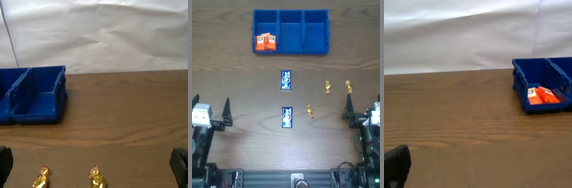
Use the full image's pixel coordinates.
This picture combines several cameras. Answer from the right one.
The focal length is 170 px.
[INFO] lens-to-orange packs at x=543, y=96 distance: 15.4 in.
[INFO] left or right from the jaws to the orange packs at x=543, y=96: Right.
